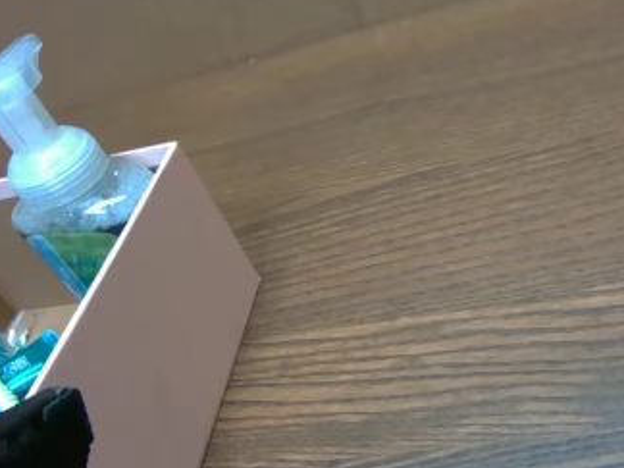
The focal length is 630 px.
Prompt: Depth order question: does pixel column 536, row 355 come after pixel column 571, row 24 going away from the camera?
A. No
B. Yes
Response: A.

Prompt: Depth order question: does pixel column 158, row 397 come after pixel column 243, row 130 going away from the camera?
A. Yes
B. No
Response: B.

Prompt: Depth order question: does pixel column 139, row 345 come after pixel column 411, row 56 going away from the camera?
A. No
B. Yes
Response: A.

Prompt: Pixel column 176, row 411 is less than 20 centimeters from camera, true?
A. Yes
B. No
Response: B.

